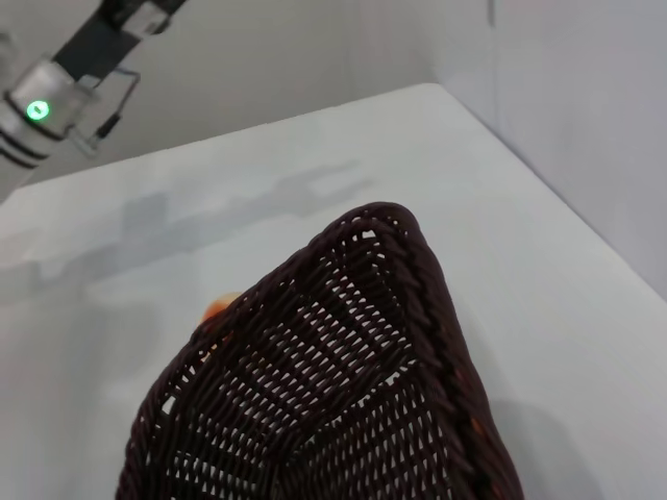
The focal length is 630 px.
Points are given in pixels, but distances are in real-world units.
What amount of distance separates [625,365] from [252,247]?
1.154ft

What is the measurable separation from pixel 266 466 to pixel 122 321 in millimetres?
236

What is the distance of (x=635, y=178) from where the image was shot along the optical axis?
0.481 metres

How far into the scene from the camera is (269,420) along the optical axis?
421mm

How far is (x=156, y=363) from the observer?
1.743 feet

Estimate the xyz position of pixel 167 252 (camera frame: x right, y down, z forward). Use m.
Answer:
(-0.180, 0.001, 0.658)

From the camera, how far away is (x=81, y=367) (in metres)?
0.547

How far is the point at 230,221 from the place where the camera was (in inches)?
26.69

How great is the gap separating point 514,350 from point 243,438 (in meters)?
0.206

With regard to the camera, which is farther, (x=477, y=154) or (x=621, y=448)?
(x=477, y=154)

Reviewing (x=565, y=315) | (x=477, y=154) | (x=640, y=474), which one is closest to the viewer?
(x=640, y=474)

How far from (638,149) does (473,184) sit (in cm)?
20.0

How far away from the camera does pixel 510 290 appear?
52.0 centimetres

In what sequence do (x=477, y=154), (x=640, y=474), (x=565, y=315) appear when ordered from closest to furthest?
(x=640, y=474) < (x=565, y=315) < (x=477, y=154)

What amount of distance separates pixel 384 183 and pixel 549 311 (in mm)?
248

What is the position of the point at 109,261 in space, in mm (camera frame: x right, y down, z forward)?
(-242, 11, 665)

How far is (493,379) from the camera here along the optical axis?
454 millimetres

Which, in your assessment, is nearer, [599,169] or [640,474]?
[640,474]

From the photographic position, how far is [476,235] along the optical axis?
580 millimetres

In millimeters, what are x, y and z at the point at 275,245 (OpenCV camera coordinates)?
(-65, -6, 626)

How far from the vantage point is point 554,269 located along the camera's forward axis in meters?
0.531

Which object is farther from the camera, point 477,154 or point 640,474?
point 477,154

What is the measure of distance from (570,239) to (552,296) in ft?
0.252
